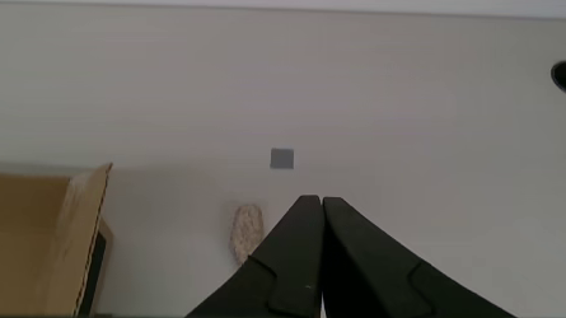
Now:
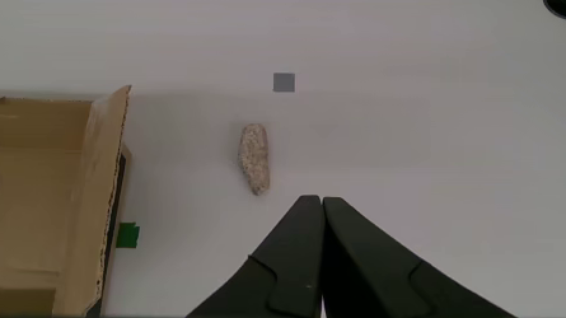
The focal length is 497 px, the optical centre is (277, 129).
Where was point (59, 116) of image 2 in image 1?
[32, 191]
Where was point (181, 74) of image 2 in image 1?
[171, 146]
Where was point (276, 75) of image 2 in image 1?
[274, 151]
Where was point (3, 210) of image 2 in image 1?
out of view
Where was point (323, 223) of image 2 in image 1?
on the gripper
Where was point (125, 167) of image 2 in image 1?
[105, 249]
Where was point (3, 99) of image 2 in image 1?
out of view
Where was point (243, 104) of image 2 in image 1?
[236, 181]
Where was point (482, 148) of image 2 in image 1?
[496, 235]
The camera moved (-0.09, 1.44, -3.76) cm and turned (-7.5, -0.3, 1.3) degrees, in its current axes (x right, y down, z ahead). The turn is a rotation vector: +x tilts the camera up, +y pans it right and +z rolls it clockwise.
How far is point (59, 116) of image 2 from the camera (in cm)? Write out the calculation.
Same point in image 1: (32, 191)
Lens distortion: small
Without the rotation = (32, 191) rotated by (7.5, 0.3, -1.3) degrees = (38, 131)
Parallax in x = 38 − 59 = -21 px
Pixels from centre = 38 − 277 = -239 px
Depth = (focal length × move right − pixels from centre × move ahead) / parallax = (497 × (-0.09) − (-239) × (-3.76)) / (-21) = (-44.73 − 898.64) / (-21) = -943.37 / (-21) = 44.9 cm
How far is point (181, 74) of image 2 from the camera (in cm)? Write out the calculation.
Same point in image 1: (171, 146)
Lens distortion: small
Without the rotation = (171, 146) rotated by (7.5, 0.3, -1.3) degrees = (173, 83)
Parallax in y = 83 − 74 = 9 px, too small to triangulate
Depth by eye ≈ 57.3 cm
